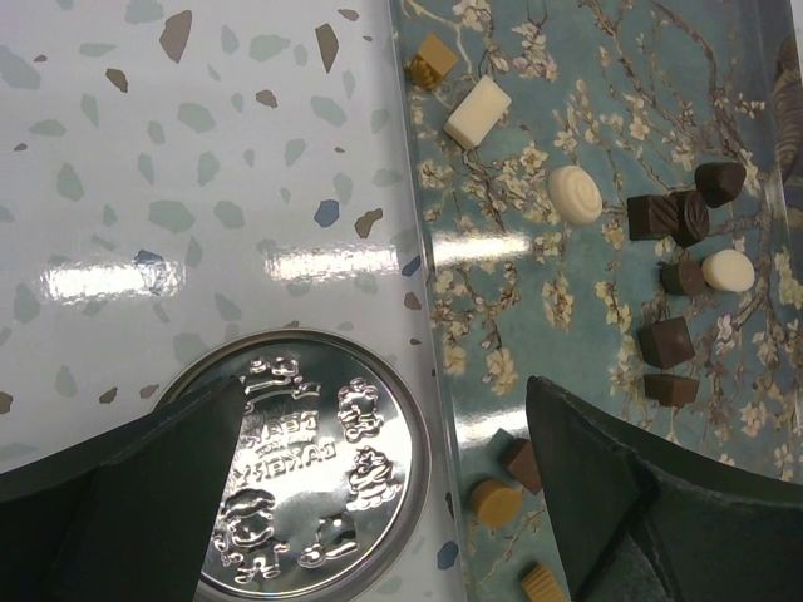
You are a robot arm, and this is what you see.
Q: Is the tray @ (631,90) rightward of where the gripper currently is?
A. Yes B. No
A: A. Yes
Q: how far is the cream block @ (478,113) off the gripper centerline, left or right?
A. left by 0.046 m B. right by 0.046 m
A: B. right by 0.046 m
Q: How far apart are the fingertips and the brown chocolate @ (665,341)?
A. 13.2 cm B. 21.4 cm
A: B. 21.4 cm
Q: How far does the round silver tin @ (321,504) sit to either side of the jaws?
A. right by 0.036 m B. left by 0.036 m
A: B. left by 0.036 m
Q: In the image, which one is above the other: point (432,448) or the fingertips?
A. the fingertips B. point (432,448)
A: A. the fingertips
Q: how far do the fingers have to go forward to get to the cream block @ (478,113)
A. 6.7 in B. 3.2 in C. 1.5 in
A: A. 6.7 in
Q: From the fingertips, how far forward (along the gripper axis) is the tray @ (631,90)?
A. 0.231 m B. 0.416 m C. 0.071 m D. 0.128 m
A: A. 0.231 m
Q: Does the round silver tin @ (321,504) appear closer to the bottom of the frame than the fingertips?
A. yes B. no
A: A. yes
